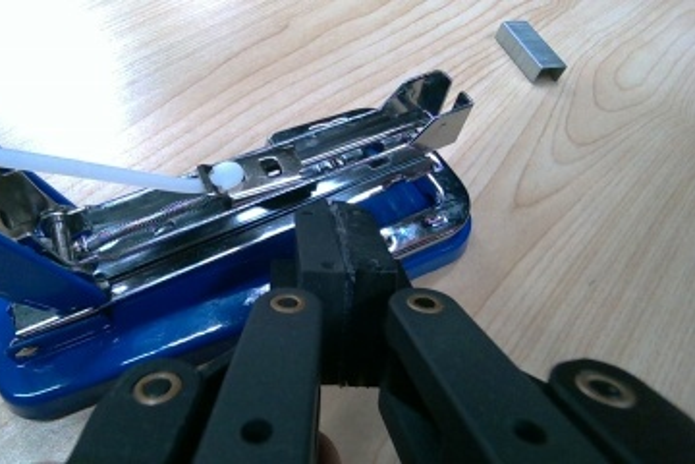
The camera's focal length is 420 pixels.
If you stretched a string from the blue stapler located at x=197, y=281 straight to the loose staple strip located at x=531, y=51, how long would it be, in m? Roughly is fine. Format: JSON
Answer: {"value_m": 0.18}
How far off is the blue stapler located at x=197, y=281 from whoever took this picture, in m? Roughly is fine. Format: JSON
Answer: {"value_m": 0.10}
Give the true size of the loose staple strip located at x=531, y=51 along its longest axis. (Unit: m) Roughly is fine. Format: JSON
Answer: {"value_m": 0.04}
the depth at the loose staple strip located at x=531, y=51, in m? Roughly is fine. Format: JSON
Answer: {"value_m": 0.18}
